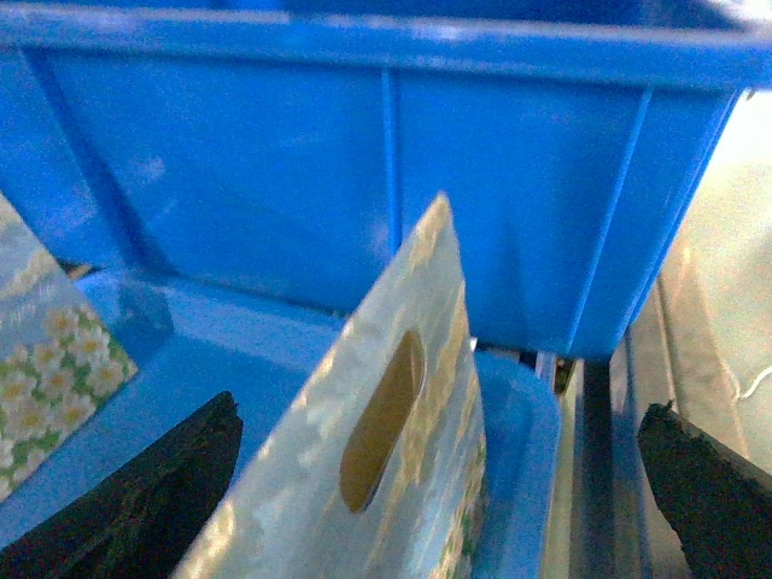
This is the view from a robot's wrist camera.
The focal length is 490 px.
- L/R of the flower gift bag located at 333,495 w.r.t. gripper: left
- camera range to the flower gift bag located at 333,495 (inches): 3.3
